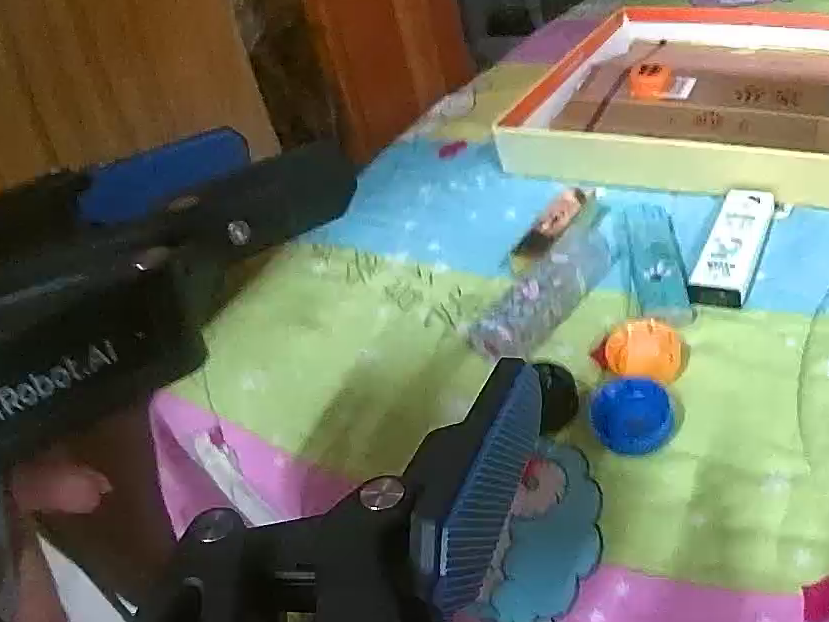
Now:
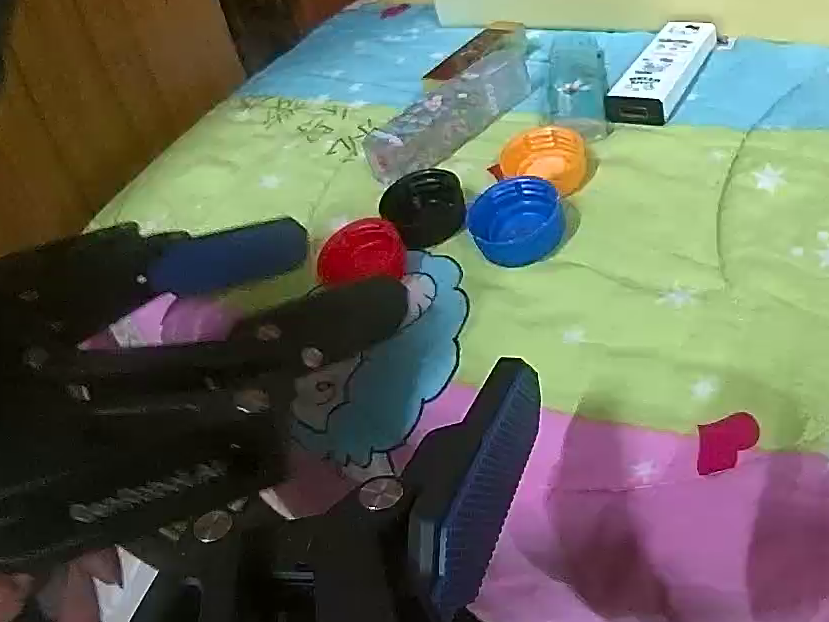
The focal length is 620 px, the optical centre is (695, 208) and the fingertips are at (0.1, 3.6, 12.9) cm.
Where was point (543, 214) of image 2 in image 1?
[655, 411]
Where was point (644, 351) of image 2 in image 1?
[753, 528]
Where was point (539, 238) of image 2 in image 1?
[654, 433]
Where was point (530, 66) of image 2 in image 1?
[606, 233]
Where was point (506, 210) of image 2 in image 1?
[622, 409]
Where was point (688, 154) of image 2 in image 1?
[766, 341]
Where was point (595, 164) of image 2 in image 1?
[687, 352]
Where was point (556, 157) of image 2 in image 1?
[653, 348]
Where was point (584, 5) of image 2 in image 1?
[648, 168]
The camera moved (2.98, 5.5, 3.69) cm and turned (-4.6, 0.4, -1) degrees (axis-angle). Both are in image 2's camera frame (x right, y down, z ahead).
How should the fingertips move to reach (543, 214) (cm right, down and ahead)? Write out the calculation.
In image 1: (655, 411)
Lens distortion: small
Without the rotation = (655, 411) rotated by (4.6, -0.4, 1) degrees = (649, 357)
Parallax in y = 357 - 214 = 143 px
Pixels from centre = 357 - 208 = 149 px
Depth = (focal length * move down - pixels from centre * move ahead) / parallax = (620 * 5.5 - 149 * 3.69) / 143 = (3410 - 549.81) / 143 = 2860.19 / 143 = 20.0 cm
Right of the camera = (x - centre x) * depth / focal length = (543 - 695) * 20.0 / 620 = -4.9 cm
Down from the camera = (y - centre y) * depth / focal length = (214 - 208) * 20.0 / 620 = 0.2 cm
Offset = (right, down, depth) - fingertips = (-4.9, 0.2, 20.0) - (0.1, 3.6, 12.9) = (-5.0, -3.4, 7.1) cm
Would closing now pinch that exact spot? no
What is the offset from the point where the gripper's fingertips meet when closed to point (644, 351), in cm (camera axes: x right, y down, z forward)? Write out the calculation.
In image 1: (753, 528)
Lens distortion: too large to triangulate
Depth ≈ 15.7 cm
Right of the camera = (x - centre x) * depth / focal length = (644 - 695) * 15.7 / 620 = -1.3 cm
Down from the camera = (y - centre y) * depth / focal length = (351 - 208) * 15.7 / 620 = 3.6 cm
Offset = (right, down, depth) - fingertips = (-1.3, 3.6, 15.7) - (0.1, 3.6, 12.9) = (-1.4, 0.0, 2.8) cm
Would closing now pinch that exact spot? no
